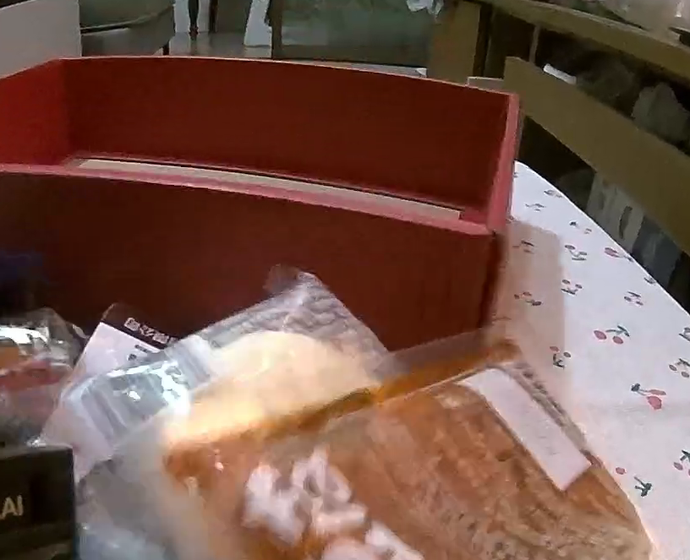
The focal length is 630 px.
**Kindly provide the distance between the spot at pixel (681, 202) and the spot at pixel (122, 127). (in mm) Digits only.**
366

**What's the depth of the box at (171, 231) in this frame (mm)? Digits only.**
181

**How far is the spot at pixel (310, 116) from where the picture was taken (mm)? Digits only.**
347

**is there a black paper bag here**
No.

